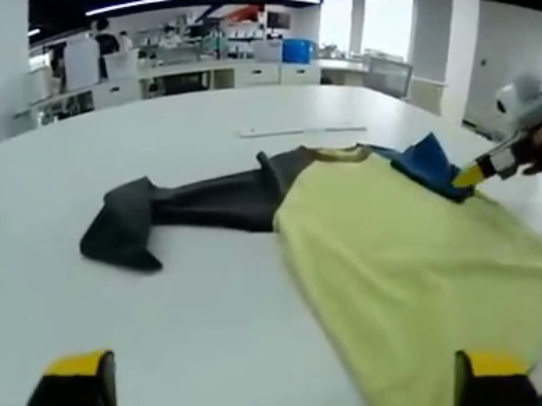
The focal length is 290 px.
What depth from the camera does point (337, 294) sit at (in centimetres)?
22.4

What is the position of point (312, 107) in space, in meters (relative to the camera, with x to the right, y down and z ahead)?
(0.116, -0.275, 0.802)

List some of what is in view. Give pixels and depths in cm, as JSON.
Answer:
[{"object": "thin pale strip", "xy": [305, 129], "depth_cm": 60.7}, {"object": "white table", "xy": [33, 226], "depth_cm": 30.6}]

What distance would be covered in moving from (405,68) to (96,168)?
9.616 feet

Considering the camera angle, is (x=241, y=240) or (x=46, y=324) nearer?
(x=46, y=324)

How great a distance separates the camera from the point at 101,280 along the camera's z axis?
0.233 m

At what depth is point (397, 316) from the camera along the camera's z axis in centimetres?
20.3

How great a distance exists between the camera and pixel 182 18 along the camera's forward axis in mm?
5577

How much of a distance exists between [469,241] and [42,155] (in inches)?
33.71

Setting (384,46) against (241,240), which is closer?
(241,240)

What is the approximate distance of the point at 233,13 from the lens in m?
5.955

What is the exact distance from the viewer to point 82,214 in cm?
32.9

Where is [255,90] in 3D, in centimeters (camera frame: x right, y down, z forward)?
(-5.9, -42.1, 104.0)

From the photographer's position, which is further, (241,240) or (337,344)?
(241,240)

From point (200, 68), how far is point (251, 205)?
2.367m

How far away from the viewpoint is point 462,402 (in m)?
0.062

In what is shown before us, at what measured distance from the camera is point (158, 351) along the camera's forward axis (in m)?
0.178

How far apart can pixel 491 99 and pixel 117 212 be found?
5.627 m
